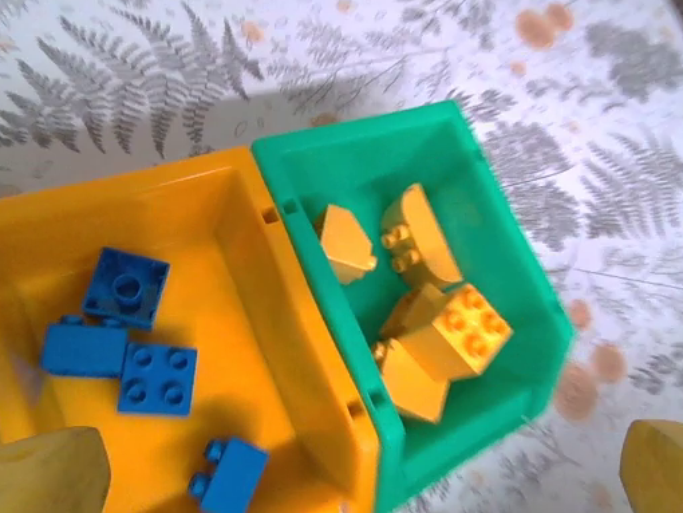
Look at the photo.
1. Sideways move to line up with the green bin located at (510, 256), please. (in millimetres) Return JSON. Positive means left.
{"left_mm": -79}
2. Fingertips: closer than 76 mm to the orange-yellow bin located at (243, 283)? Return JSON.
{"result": false}
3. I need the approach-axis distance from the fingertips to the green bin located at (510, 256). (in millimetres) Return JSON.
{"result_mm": 176}
